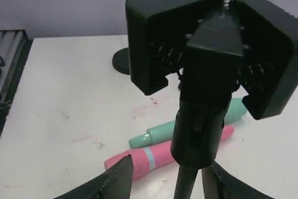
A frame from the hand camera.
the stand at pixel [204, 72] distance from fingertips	96 mm
